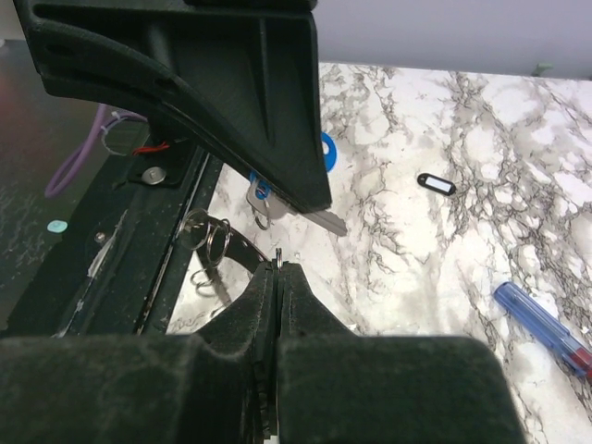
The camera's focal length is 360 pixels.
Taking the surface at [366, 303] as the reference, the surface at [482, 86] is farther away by 9.4 inches.
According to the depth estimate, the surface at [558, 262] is 15.4 inches from the camera.
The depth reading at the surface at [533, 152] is 19.6 inches.
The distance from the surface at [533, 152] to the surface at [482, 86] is 6.5 inches.
